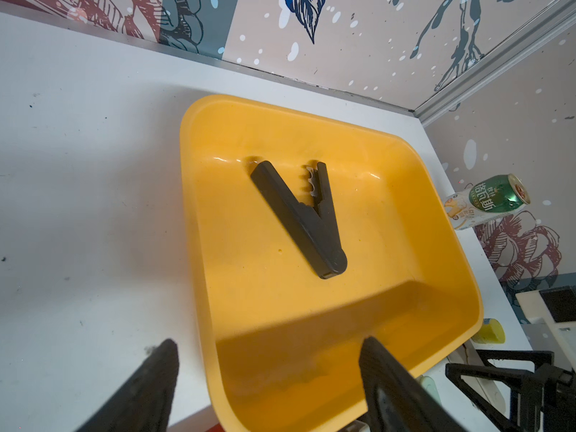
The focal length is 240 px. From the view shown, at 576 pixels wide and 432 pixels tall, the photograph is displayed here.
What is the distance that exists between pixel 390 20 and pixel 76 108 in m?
0.47

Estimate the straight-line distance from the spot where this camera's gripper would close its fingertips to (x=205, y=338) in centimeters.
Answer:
5.7

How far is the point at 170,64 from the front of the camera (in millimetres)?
274

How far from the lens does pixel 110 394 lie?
0.15 metres

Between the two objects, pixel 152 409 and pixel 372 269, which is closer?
pixel 152 409

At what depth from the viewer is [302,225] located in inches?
10.20

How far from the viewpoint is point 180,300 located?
0.20 meters

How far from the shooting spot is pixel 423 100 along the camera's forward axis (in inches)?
25.66

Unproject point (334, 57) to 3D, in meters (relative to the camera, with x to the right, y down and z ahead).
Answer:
(0.080, -0.264, 0.432)

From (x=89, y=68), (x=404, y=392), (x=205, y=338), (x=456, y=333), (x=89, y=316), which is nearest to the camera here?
(x=404, y=392)

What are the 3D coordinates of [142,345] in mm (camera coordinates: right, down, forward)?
(-108, 90, 173)

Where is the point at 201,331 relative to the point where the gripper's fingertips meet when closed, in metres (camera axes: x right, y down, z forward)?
(-0.041, 0.012, 0.039)

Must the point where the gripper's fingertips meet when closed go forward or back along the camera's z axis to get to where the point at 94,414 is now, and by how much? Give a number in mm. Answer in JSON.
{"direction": "back", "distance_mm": 38}

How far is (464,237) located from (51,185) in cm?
65.7

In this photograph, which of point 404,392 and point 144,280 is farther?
point 144,280

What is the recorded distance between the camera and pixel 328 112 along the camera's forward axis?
1.388 ft

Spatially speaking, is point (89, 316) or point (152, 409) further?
point (89, 316)

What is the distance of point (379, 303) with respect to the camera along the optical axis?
0.32m

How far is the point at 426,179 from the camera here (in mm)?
367

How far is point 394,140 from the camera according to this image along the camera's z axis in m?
0.35

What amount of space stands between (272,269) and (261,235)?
0.04 meters

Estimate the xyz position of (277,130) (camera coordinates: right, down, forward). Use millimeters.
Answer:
(-12, -87, 259)

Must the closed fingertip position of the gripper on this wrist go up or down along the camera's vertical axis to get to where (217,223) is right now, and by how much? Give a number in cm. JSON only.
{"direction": "up", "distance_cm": 4.2}

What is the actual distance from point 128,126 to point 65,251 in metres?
0.12

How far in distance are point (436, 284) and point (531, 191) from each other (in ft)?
1.22

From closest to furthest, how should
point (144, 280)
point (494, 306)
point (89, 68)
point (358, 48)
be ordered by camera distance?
point (144, 280), point (89, 68), point (358, 48), point (494, 306)

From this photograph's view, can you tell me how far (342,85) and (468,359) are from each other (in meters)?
0.47
